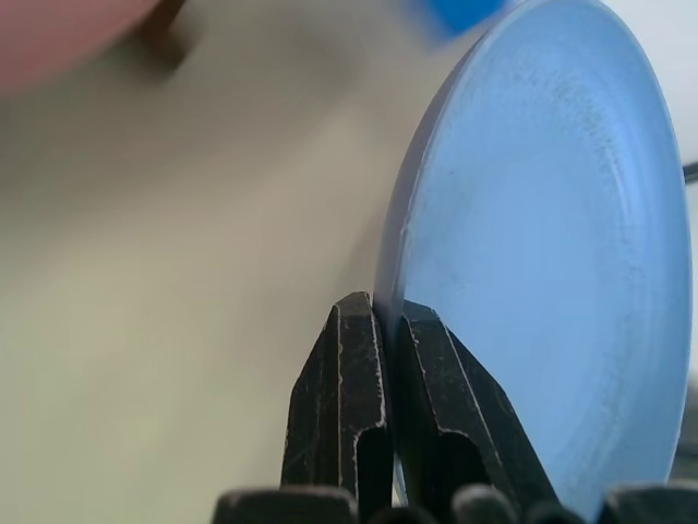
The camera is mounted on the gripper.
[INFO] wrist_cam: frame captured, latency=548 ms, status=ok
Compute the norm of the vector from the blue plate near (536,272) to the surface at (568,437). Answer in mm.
68 mm
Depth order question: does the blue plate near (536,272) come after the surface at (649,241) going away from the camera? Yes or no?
no
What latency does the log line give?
548 ms
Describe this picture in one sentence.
A black gripper holds a light blue plate by its rim above a pale surface, with a blurry pink object and a bright blue one near the top edge.
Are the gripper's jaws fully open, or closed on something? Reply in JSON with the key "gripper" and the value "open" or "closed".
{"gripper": "closed"}
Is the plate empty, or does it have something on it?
The plate is empty.
